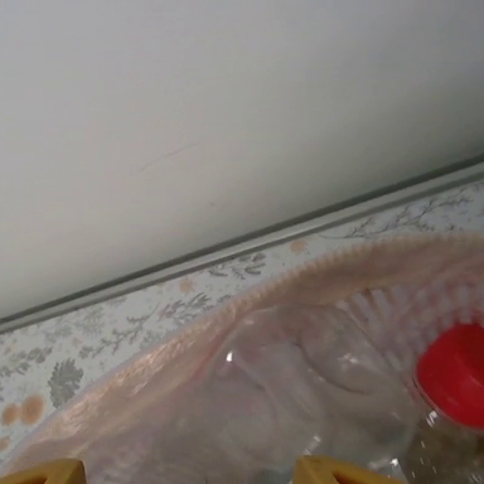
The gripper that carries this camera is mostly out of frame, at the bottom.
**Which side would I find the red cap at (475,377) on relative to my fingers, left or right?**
right

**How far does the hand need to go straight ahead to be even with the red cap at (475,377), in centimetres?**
5.4

